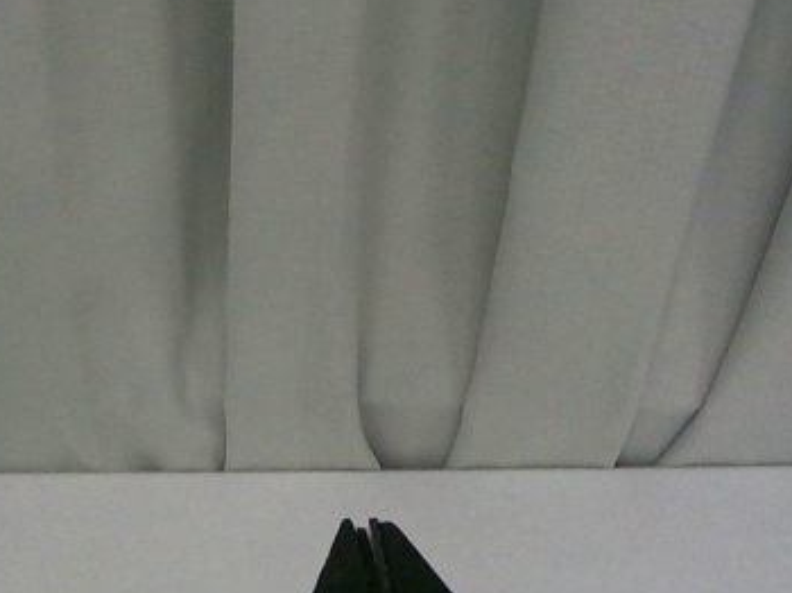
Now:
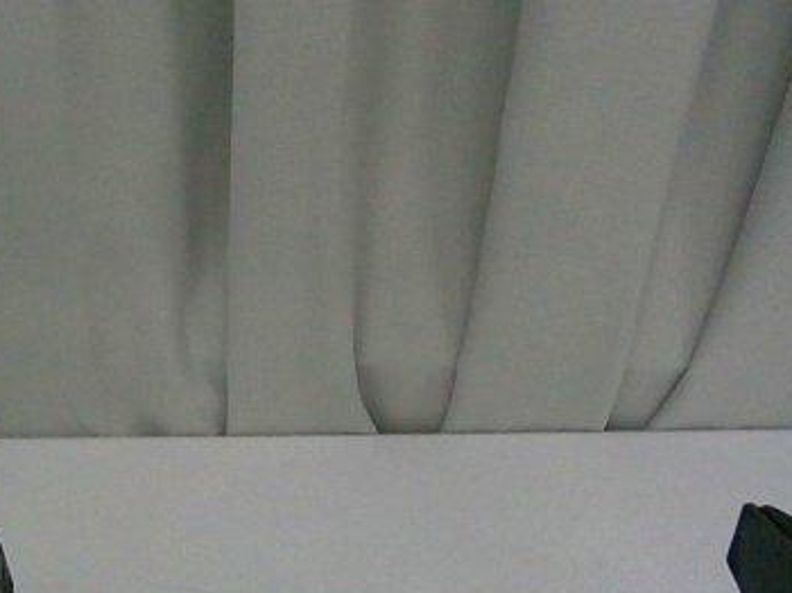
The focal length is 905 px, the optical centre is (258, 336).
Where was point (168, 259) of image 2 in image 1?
[164, 294]
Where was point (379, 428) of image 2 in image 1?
[382, 464]
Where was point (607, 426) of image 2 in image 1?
[617, 463]
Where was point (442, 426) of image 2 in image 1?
[447, 462]
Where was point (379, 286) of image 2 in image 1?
[383, 321]
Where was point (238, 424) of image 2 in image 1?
[237, 459]
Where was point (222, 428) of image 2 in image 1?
[221, 464]
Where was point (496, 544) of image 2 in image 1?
[504, 590]
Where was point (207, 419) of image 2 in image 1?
[204, 455]
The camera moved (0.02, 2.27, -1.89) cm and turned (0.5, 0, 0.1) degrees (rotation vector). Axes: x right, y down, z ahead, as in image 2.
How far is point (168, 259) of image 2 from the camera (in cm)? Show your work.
Same point in image 1: (164, 294)
Lens distortion: small
Corrected for the turn = (164, 294) rotated by (-0.5, 0, -0.1) degrees = (164, 302)
Parallax in y = 302 - 259 = 43 px
Pixels from centre = 302 - 336 = -34 px
Depth = (focal length * move down - pixels from centre * move ahead) / parallax = (905 * 2.27 - (-34) * (-1.89)) / 43 = (2054.35 - 64.26) / 43 = 1990.09 / 43 = 46.3 cm
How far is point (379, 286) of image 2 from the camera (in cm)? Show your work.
Same point in image 1: (383, 321)
Lens distortion: small
Corrected for the turn = (383, 321) rotated by (-0.5, 0, -0.1) degrees = (383, 329)
Parallax in y = 329 - 286 = 43 px
Pixels from centre = 329 - 336 = -7 px
Depth = (focal length * move down - pixels from centre * move ahead) / parallax = (905 * 2.27 - (-7) * (-1.89)) / 43 = (2054.35 - 13.23) / 43 = 2041.12 / 43 = 47.5 cm
